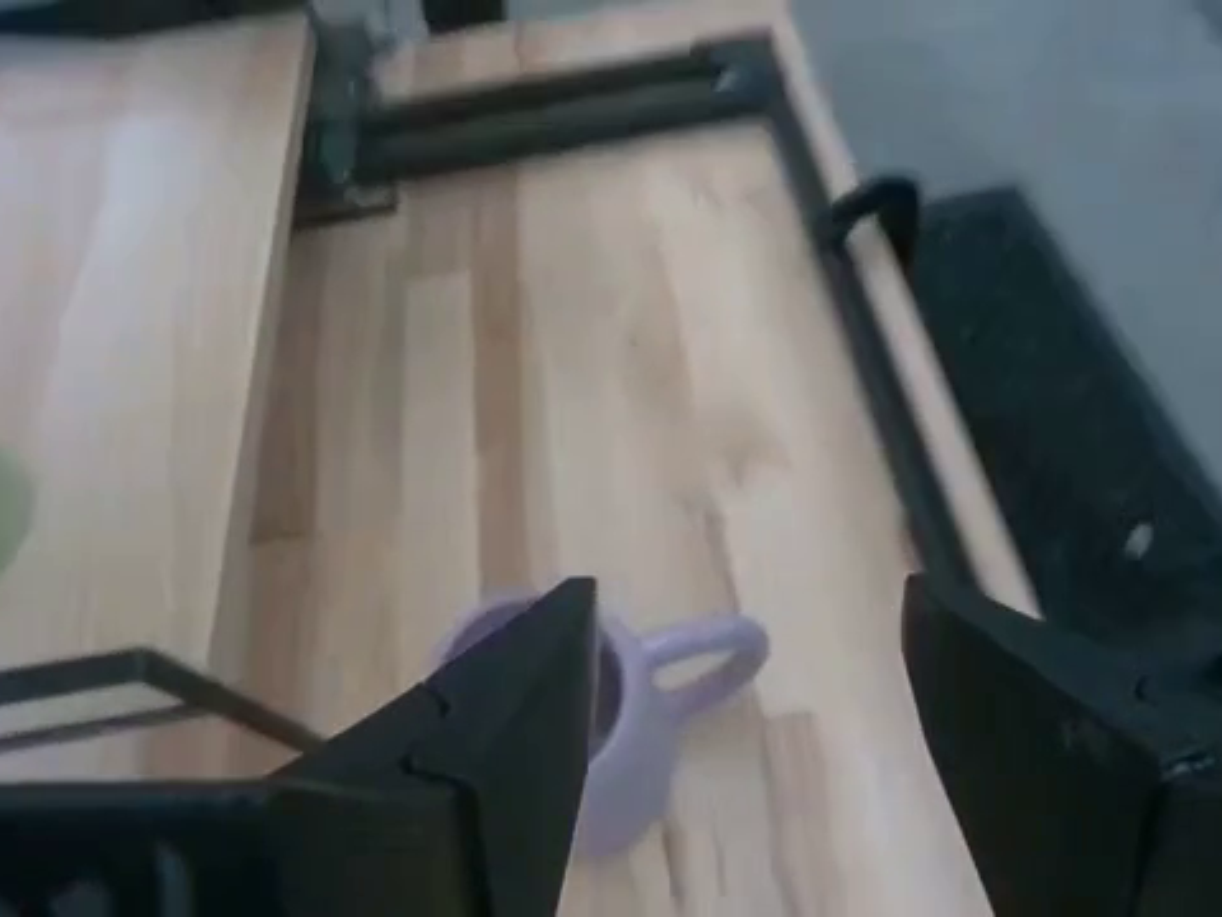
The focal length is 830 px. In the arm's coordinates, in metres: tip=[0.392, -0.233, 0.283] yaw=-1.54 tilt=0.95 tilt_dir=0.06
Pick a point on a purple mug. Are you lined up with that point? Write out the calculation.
Purple mug: pixel (637, 711)
Going straight down, the gripper lands at: (722, 885)
Error right in the picture ~ -0.030 m
Error up in the picture ~ 0.043 m
Picture right, in the arm's axes = (cos(yaw), sin(yaw)) = (cos(-1.54), sin(-1.54)) = (0.031, -1.000)
Picture up, in the arm's axes = (-sin(yaw), cos(yaw)) = (1.000, 0.031)
Move = error right * picture right + error up * picture up = -0.030 * (0.031, -1.000) + 0.043 * (1.000, 0.031) = (0.042, 0.031) m
New position = tip + move = (0.392, -0.233) + (0.042, 0.031) = (0.434, -0.202) m
Distance to move = sqrt(0.042**2 + 0.031**2) = 0.052 m
Lined up (within 0.02 m)? 0.052 >= 0.02, so no
